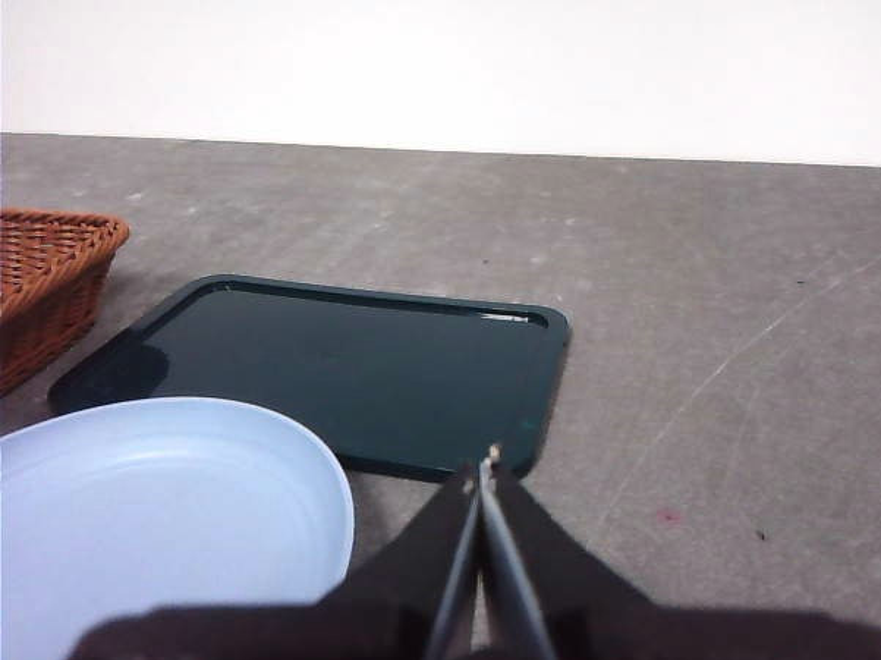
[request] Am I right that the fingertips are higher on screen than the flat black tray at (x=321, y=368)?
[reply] no
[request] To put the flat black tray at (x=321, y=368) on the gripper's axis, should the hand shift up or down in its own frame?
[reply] down
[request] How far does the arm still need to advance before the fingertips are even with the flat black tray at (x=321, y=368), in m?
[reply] 0.247 meters
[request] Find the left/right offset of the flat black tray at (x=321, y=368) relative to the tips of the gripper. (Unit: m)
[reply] 0.092 meters to the left
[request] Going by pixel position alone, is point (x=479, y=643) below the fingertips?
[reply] yes
